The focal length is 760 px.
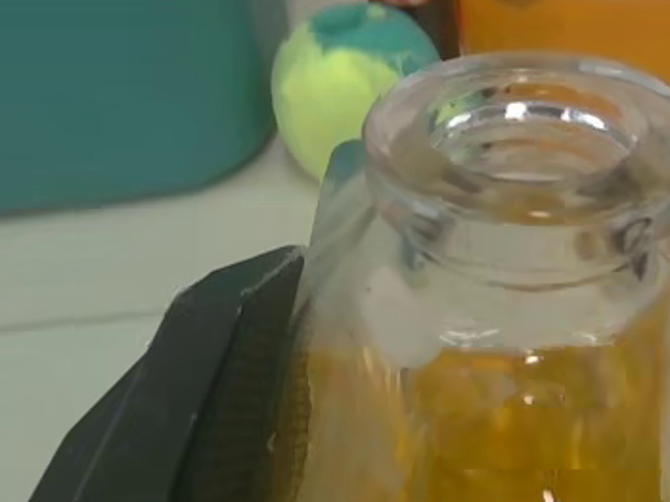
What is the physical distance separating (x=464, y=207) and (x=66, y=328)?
0.228 meters

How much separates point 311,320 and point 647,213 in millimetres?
37

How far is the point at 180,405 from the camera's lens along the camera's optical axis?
67 millimetres

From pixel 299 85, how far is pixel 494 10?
9.6cm

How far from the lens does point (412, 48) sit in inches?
10.39

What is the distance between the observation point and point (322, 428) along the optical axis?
0.079m

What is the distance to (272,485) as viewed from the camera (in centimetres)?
7.7

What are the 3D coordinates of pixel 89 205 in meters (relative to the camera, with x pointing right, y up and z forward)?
(-0.095, 0.018, 0.315)

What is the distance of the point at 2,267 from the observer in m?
0.304

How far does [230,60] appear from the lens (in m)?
0.280

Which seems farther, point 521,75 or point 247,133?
point 247,133

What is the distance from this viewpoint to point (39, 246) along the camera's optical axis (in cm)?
30.7

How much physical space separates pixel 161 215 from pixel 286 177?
0.162 ft

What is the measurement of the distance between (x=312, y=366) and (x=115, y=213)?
0.803 ft

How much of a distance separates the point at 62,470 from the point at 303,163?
23.0 centimetres

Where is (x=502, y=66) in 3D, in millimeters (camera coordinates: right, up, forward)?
(21, 23, 94)

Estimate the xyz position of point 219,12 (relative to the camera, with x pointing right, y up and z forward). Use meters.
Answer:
(-0.040, 0.083, 0.268)

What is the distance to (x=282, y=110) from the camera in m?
0.276

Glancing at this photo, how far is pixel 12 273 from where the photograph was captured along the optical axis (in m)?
0.300
